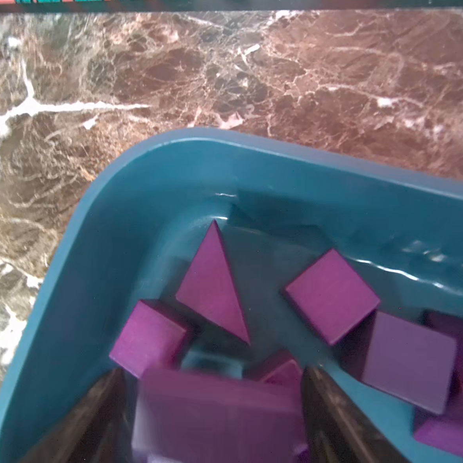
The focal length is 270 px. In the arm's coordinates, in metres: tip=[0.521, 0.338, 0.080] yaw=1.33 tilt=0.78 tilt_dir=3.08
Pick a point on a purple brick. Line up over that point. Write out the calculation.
Purple brick: pixel (208, 293)
Spot straight below the gripper: (227, 362)
Gap right in the picture ≈ -0.005 m
Gap up in the picture ≈ 0.033 m
Picture right, in the arm's axes = (cos(yaw), sin(yaw)) = (cos(1.33), sin(1.33)) = (0.238, 0.971)
Picture up, in the arm's axes = (-sin(yaw), cos(yaw)) = (-0.971, 0.238)
Move = gap right · picture right + gap up · picture up = -0.005 · (0.238, 0.971) + 0.033 · (-0.971, 0.238) = (-0.033, 0.003) m
Goal = tip + move = (0.521, 0.338) + (-0.033, 0.003) = (0.488, 0.341) m
Length of the move = √((-0.033)² + 0.003²) = 0.033 m
Lined up before the move (within 0.02 m)? 0.033 ≥ 0.02, so no
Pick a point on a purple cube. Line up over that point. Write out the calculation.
Purple cube: pixel (329, 293)
Spot straight below the gripper: (227, 362)
Gap right in the picture ≈ 0.050 m
Gap up in the picture ≈ 0.033 m
Picture right, in the arm's axes = (cos(yaw), sin(yaw)) = (cos(1.33), sin(1.33)) = (0.238, 0.971)
Picture up, in the arm's axes = (-sin(yaw), cos(yaw)) = (-0.971, 0.238)
Move = gap right · picture right + gap up · picture up = 0.050 · (0.238, 0.971) + 0.033 · (-0.971, 0.238) = (-0.020, 0.056) m
Goal = tip + move = (0.521, 0.338) + (-0.020, 0.056) = (0.501, 0.394) m
Length of the move = √((-0.020)² + 0.056²) = 0.059 m
Lined up before the move (within 0.02 m)? 0.059 ≥ 0.02, so no
